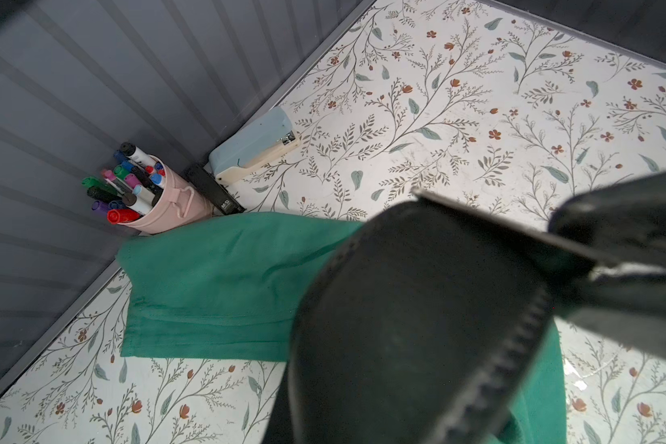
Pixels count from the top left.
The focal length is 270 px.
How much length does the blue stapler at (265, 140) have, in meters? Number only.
0.143

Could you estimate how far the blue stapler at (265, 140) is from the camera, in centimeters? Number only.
41.8

